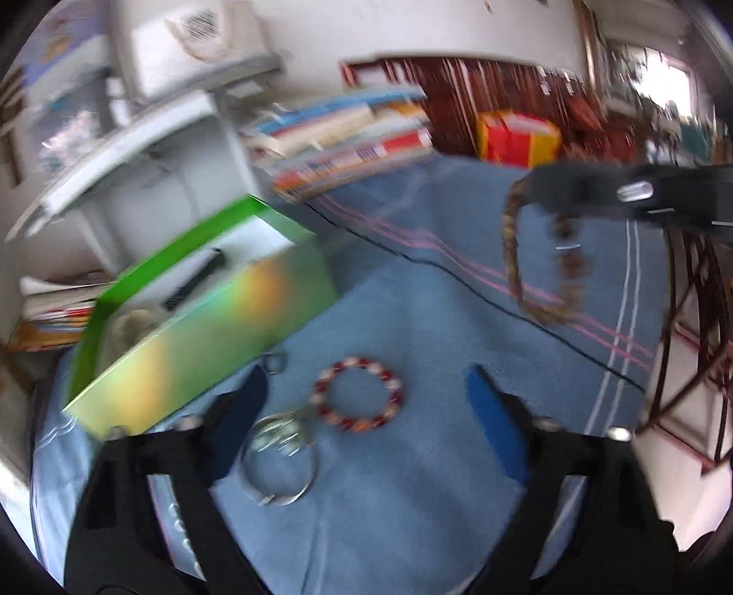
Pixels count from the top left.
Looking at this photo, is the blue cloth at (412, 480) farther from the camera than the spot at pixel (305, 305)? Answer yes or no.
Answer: no
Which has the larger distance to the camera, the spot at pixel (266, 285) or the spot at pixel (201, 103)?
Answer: the spot at pixel (201, 103)
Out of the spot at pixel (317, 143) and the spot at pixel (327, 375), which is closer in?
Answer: the spot at pixel (327, 375)
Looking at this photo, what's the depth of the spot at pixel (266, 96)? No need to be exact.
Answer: about 445mm
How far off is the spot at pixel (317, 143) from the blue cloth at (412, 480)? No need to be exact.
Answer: about 420mm
